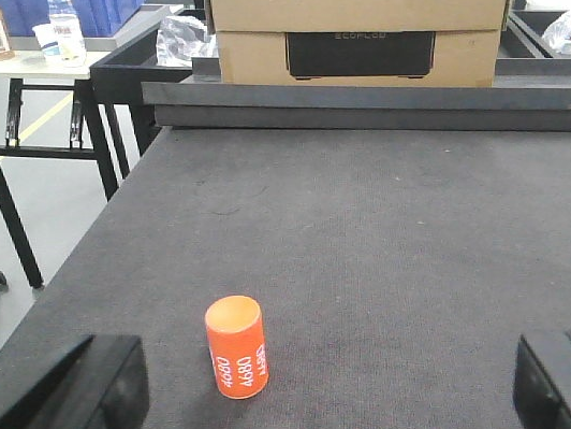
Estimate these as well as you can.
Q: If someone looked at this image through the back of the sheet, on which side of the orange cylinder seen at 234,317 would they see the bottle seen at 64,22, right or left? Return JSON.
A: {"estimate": "right"}
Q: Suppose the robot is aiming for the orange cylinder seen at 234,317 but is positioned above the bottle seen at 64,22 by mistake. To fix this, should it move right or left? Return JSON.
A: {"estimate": "right"}
